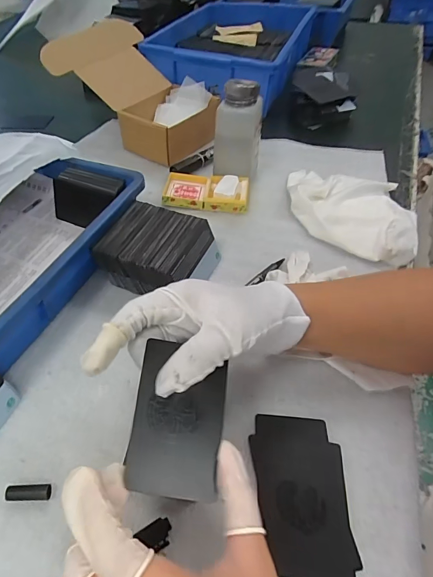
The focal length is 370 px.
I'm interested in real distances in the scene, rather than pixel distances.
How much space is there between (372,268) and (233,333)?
0.243 meters

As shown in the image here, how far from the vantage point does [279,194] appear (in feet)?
1.605

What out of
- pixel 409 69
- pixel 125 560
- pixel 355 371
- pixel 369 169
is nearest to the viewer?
pixel 125 560

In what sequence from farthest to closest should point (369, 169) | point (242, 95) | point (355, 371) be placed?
point (369, 169), point (242, 95), point (355, 371)

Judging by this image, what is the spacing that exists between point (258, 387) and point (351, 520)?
0.343ft

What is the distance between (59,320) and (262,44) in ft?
2.243

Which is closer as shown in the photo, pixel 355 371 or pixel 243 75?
pixel 355 371

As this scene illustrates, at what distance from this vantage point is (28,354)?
333 mm

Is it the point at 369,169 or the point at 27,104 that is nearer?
the point at 369,169

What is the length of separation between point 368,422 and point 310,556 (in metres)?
0.105

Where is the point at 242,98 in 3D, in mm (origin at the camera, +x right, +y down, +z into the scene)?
(27, -220, 425)

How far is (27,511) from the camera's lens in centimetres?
25.4

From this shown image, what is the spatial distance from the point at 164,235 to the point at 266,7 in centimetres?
69.9

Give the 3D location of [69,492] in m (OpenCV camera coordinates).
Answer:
(-0.072, 0.098, 0.178)

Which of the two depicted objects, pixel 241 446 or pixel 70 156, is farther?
pixel 70 156

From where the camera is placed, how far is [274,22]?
79.7cm

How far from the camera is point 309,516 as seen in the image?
0.267 m

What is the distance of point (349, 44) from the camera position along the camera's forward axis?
0.858m

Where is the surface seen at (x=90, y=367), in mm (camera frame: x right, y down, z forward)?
(-75, 45, 213)

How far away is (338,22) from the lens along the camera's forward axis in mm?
792

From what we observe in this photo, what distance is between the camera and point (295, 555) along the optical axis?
253 mm

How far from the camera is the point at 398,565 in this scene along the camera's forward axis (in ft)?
0.844

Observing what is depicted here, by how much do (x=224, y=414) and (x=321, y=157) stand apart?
406 millimetres
